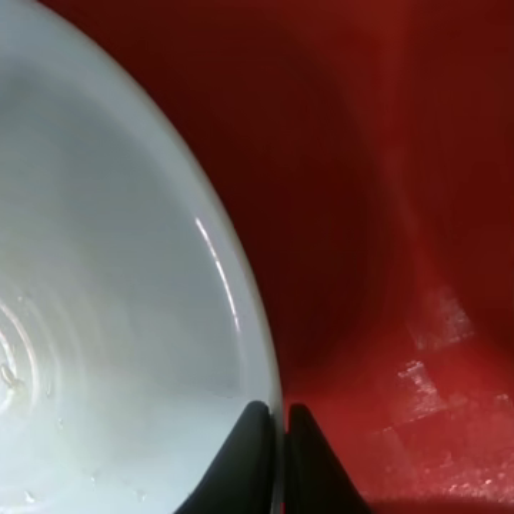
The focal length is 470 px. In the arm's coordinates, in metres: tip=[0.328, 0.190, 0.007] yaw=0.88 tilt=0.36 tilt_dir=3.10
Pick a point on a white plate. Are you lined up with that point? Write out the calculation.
White plate: at (12, 170)
Where the gripper would land: (287, 397)
Offset right in the picture ≈ -0.069 m
Offset up in the picture ≈ 0.052 m
Picture right, in the arm's axes = (cos(yaw), sin(yaw)) = (cos(0.88), sin(0.88)) = (0.637, 0.771)
Picture up, in the arm's axes = (-sin(yaw), cos(yaw)) = (-0.771, 0.637)
Move = offset right × picture right + offset up × picture up = -0.069 × (0.637, 0.771) + 0.052 × (-0.771, 0.637) = (-0.084, -0.020) m
Goal = tip + move = (0.328, 0.190) + (-0.084, -0.020) = (0.244, 0.170) m
Length of the move = √((-0.084)² + (-0.020)²) = 0.086 m
Lined up (within 0.02 m)? 0.086 ≥ 0.02, so no
